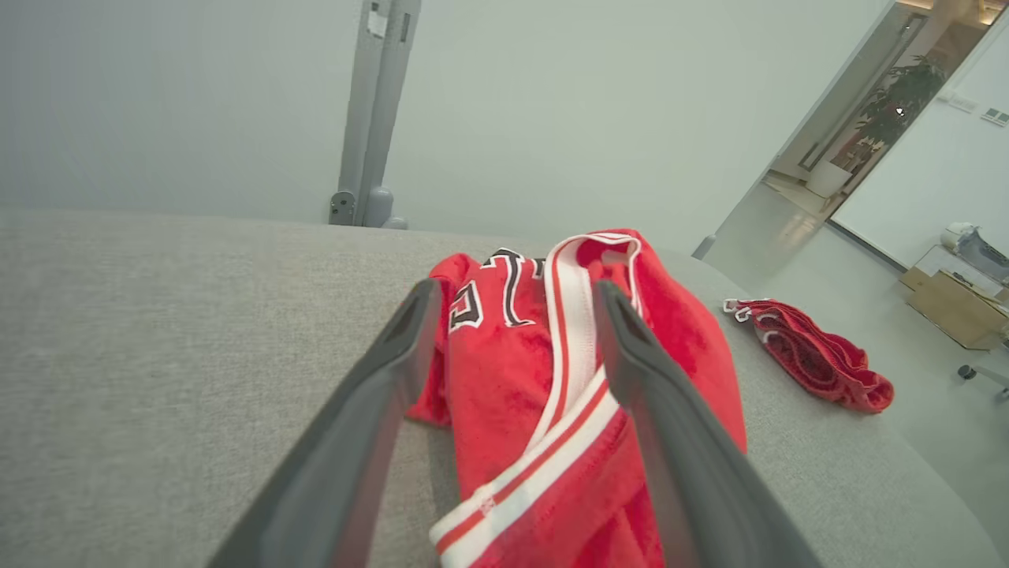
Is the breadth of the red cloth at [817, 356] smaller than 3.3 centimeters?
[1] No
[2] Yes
1
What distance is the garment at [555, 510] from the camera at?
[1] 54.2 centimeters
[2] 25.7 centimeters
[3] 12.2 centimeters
3
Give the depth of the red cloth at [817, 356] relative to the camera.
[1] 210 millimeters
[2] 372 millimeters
2
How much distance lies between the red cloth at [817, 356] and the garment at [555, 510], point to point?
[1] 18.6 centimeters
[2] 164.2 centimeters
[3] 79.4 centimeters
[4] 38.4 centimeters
4
